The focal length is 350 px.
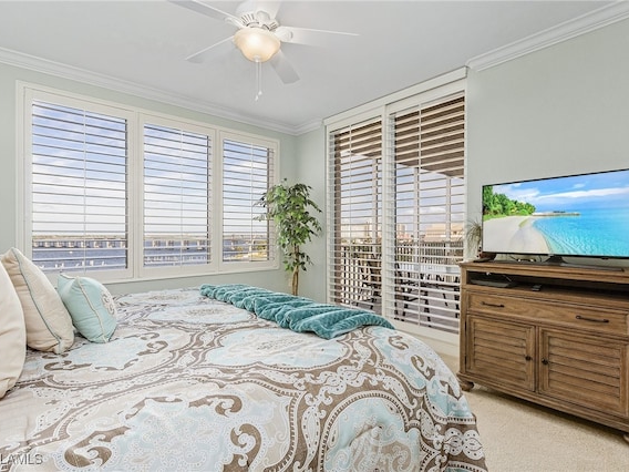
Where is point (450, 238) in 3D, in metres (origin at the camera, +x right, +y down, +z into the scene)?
(1.30, 0.03, 3.33)

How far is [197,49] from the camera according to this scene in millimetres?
2891

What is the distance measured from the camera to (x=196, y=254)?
161 inches

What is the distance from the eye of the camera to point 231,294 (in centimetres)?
225

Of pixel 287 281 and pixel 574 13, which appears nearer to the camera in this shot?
pixel 574 13

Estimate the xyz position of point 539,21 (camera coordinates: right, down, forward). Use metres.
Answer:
(1.62, -1.54, 2.49)

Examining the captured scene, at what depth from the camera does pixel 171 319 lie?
1827 millimetres

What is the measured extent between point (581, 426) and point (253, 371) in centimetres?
230

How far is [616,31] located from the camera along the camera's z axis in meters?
2.36

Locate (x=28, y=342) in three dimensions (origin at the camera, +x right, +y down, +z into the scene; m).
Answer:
(-1.07, 0.40, 1.33)

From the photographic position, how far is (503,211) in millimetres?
2641

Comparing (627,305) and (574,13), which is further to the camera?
(574,13)

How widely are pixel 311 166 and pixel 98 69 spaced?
8.49 ft

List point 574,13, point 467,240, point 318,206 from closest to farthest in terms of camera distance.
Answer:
point 574,13 < point 467,240 < point 318,206

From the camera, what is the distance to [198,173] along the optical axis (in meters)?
4.13

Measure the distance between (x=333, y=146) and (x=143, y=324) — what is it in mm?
3462

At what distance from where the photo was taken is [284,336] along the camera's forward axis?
4.91 ft

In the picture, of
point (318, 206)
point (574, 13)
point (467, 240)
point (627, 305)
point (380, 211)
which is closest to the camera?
point (627, 305)

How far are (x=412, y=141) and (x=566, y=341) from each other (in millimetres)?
2306

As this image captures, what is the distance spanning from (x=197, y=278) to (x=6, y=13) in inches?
107

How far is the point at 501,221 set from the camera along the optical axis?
2658 mm

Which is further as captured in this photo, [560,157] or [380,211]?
[380,211]

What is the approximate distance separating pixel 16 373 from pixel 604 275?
2.74 m
